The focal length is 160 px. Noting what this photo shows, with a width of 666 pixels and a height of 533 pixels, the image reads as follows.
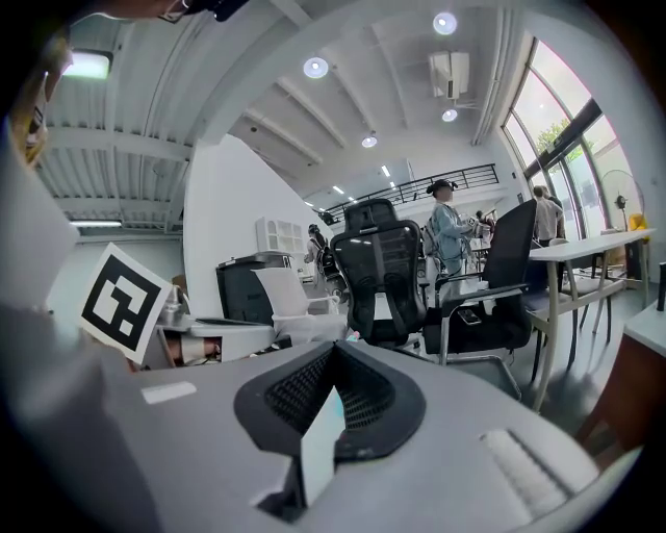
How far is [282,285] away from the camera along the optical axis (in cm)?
113.8

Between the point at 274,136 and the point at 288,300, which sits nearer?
the point at 288,300

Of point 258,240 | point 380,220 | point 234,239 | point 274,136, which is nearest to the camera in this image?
point 380,220

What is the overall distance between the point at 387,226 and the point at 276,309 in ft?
2.721

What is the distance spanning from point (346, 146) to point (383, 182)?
2.071 metres

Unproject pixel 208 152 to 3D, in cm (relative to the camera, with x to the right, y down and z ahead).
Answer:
(-131.6, -117.5, 116.2)

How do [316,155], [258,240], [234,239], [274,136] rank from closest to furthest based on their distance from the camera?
[234,239]
[258,240]
[274,136]
[316,155]

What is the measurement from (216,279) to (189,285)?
250 millimetres

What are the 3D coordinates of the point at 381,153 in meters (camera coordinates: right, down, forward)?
(1.700, -4.055, 4.893)

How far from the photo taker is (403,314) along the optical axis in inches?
32.96

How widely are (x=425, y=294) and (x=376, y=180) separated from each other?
19.291 ft

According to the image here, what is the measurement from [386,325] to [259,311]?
37.04 inches

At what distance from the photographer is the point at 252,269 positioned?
45.34 inches

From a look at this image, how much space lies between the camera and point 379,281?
905 millimetres

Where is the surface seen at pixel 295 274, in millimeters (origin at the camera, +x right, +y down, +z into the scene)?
(-359, 86, 1394)

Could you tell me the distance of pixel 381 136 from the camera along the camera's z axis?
465.2 cm

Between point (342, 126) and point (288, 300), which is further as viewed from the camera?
point (342, 126)

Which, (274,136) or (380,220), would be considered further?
(274,136)

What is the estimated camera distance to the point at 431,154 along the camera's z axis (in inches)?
162.76

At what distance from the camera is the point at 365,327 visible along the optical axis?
0.882m

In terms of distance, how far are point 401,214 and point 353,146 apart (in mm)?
3295

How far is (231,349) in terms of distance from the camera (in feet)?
0.408

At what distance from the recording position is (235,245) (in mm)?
2127
